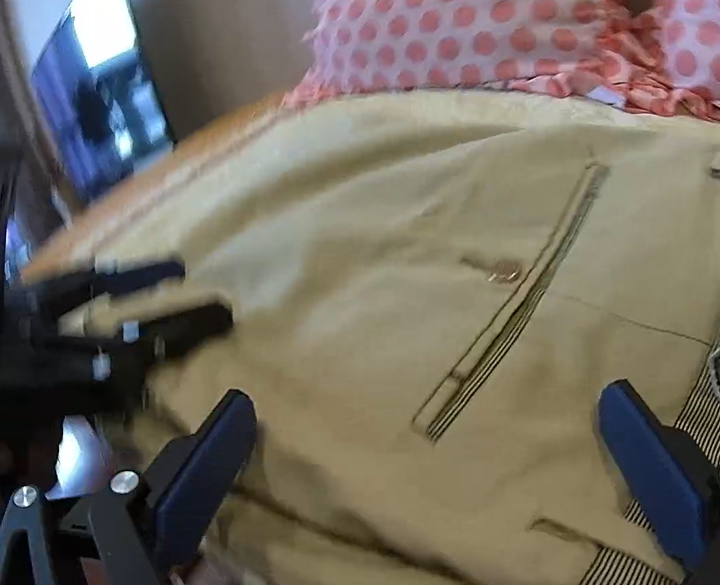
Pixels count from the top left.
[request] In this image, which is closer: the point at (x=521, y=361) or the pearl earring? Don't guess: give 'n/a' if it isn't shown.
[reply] n/a
[request] The point at (x=292, y=493) is how far from the camera?
[reply] 112 mm
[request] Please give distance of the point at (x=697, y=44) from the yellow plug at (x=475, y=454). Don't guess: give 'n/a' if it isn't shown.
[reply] n/a
[request] Give a pixel on a button, and its distance along the optical axis in mm. Don't guess: give 'n/a' if it isn't shown.
[reply] (x=504, y=270), 153 mm
